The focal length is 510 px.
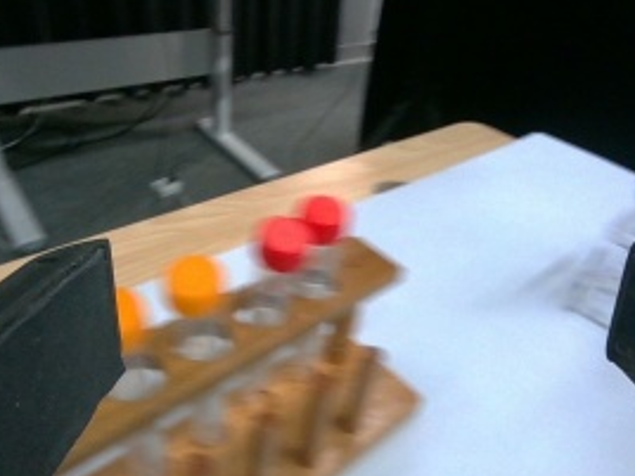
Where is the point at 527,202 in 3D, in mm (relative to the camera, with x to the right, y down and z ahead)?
(206, -35, 506)

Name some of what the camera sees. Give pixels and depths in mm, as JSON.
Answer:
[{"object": "rack", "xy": [264, 396], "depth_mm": 268}]

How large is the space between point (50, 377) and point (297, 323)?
0.152 m

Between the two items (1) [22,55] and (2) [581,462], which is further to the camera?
(1) [22,55]

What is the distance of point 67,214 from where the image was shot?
1422 mm

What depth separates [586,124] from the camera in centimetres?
111.6

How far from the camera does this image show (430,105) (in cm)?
157.9

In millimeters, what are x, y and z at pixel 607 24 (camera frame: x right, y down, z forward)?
(574, -422, 1016)

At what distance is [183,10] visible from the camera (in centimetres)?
197.3

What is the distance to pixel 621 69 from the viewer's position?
3.334 ft

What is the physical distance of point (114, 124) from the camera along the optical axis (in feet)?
6.169

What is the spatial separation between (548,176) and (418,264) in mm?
246

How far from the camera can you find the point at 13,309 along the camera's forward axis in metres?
0.064

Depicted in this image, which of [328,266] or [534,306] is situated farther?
[534,306]

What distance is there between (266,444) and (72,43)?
1544mm

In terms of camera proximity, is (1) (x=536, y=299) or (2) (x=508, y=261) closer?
(1) (x=536, y=299)

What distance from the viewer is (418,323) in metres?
0.349

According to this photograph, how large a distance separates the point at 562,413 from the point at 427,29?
1321mm
